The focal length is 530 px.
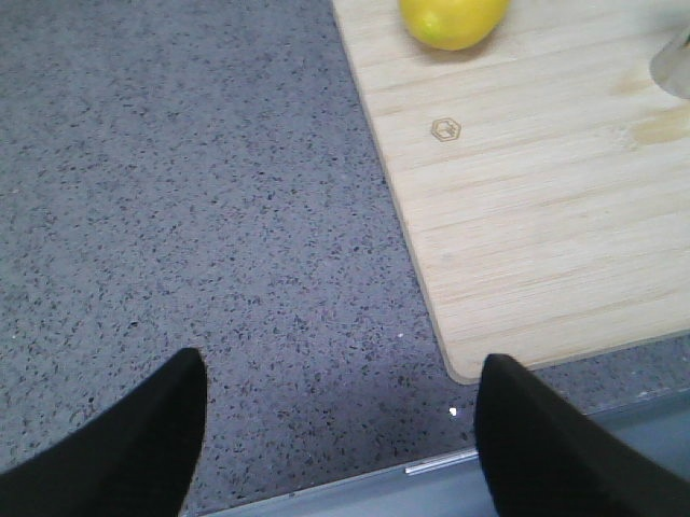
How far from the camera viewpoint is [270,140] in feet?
1.091

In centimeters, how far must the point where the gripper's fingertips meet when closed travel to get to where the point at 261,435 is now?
15.8

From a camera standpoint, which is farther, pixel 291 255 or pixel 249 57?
pixel 249 57

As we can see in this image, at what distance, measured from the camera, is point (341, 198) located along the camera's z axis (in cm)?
31.2

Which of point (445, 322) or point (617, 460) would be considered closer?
point (617, 460)

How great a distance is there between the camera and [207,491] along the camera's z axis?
246 mm

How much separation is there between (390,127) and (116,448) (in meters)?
0.261

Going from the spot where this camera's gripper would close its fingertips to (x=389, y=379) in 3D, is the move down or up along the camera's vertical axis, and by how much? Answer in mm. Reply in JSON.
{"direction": "down", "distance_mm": 38}

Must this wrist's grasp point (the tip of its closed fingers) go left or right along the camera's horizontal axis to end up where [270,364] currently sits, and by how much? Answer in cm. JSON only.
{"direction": "left", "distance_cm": 3.8}

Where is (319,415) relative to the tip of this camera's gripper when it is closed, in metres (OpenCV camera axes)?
(-0.012, 0.054, 0.143)

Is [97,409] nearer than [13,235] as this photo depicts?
Yes

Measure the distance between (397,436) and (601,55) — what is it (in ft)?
0.841

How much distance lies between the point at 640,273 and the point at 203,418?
23.7 cm

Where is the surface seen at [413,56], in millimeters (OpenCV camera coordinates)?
(42, -113, 334)

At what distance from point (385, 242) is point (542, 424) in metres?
0.215

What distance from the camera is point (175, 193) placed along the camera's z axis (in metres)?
0.318

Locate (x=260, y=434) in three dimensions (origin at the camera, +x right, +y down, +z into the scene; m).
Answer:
(-0.041, 0.095, 0.256)

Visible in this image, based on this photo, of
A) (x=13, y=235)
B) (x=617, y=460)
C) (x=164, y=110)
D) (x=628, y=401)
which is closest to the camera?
(x=617, y=460)

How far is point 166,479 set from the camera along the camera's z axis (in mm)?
91

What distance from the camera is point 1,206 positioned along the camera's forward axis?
0.318 meters

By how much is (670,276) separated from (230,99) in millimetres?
273

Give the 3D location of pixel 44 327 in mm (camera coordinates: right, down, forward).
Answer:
(-159, 48, 284)

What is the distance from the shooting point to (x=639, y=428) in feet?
0.812

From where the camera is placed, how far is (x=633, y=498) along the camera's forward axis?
6.7cm

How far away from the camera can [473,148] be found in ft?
0.994

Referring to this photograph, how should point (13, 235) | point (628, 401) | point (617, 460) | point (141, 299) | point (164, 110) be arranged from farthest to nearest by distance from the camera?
point (164, 110)
point (13, 235)
point (141, 299)
point (628, 401)
point (617, 460)

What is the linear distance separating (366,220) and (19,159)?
0.219m
